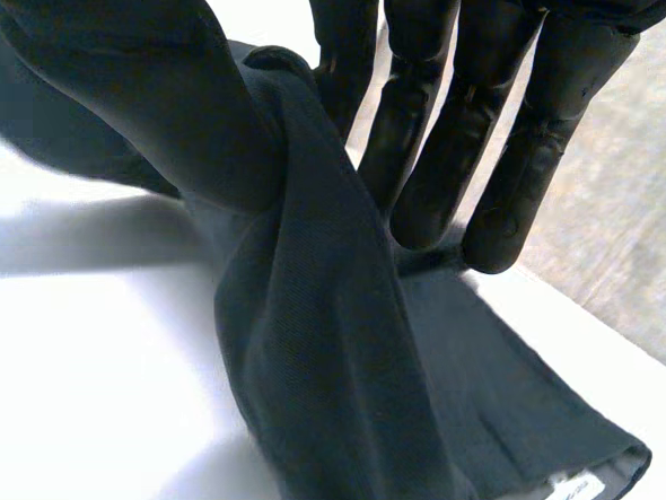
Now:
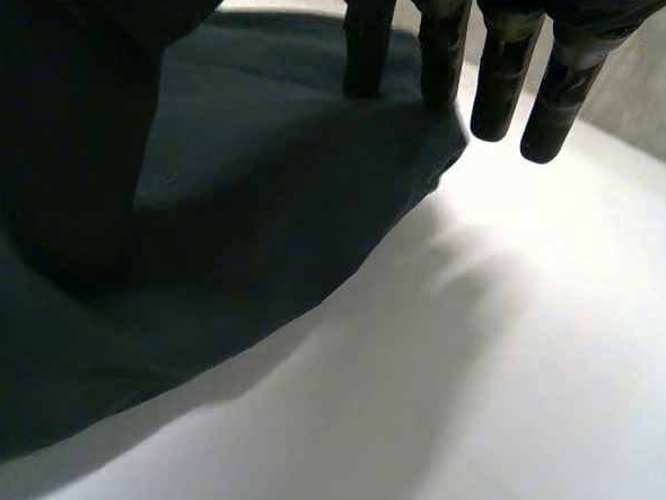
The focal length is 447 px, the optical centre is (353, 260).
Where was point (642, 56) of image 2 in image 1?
[636, 270]
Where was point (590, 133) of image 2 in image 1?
[593, 328]
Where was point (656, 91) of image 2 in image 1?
[648, 300]
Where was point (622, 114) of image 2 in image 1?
[619, 313]
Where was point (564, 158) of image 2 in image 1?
[573, 358]
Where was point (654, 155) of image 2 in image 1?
[647, 353]
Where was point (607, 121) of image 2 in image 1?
[606, 315]
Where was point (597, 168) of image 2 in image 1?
[601, 369]
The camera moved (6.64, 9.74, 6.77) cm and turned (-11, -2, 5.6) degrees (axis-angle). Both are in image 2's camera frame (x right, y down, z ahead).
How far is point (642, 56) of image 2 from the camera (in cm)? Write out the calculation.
In image 1: (636, 270)
Lens distortion: small
Without the rotation = (636, 270) rotated by (11, 2, -5.6) degrees = (660, 153)
Disparity in y = 153 - 56 = 97 px
Pixels from centre = 153 - 260 = -107 px
Depth = (focal length * move down - pixels from centre * move ahead) / disparity = (447 * 9.74 - (-107) * 6.77) / 97 = (4353.78 - (-724.39)) / 97 = 5078.17 / 97 = 52.4 cm
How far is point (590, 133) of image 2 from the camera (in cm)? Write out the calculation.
In image 1: (593, 328)
Lens distortion: small
Without the rotation = (593, 328) rotated by (11, 2, -5.6) degrees = (613, 217)
Disparity in y = 217 - 133 = 84 px
Pixels from centre = 217 - 260 = -43 px
Depth = (focal length * move down - pixels from centre * move ahead) / disparity = (447 * 9.74 - (-43) * 6.77) / 84 = (4353.78 - (-291.11)) / 84 = 4644.89 / 84 = 55.3 cm
